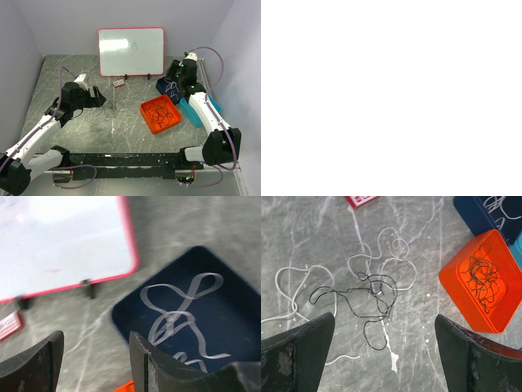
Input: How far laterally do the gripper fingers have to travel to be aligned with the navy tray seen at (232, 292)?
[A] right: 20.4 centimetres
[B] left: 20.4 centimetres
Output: [A] right: 20.4 centimetres
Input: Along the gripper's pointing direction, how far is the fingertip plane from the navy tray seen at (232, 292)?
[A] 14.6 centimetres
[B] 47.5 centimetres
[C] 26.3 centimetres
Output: [A] 14.6 centimetres
